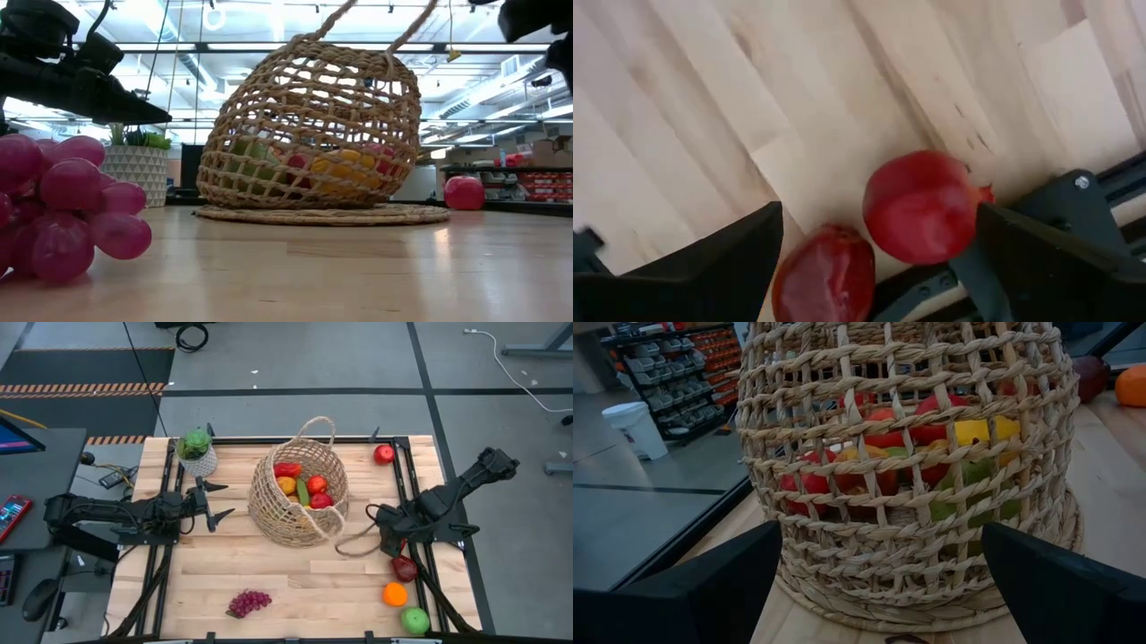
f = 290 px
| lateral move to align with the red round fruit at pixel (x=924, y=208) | right 2.9 centimetres |
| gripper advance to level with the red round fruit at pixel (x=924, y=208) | 5.6 centimetres |
